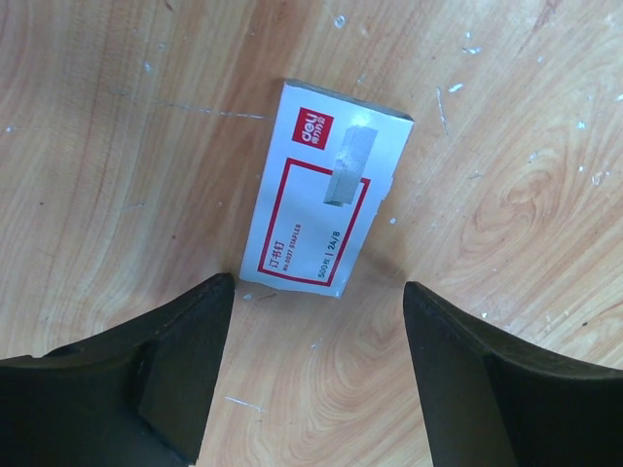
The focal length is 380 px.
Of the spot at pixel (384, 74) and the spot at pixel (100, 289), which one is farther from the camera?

the spot at pixel (100, 289)

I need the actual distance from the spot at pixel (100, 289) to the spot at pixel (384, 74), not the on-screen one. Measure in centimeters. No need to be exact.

13 cm

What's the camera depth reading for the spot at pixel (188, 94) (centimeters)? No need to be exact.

11 cm

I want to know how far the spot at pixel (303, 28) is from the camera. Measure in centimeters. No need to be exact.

11 cm

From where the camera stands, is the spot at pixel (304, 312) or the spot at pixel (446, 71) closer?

the spot at pixel (446, 71)

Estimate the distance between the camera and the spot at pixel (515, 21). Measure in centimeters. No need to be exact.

11 cm

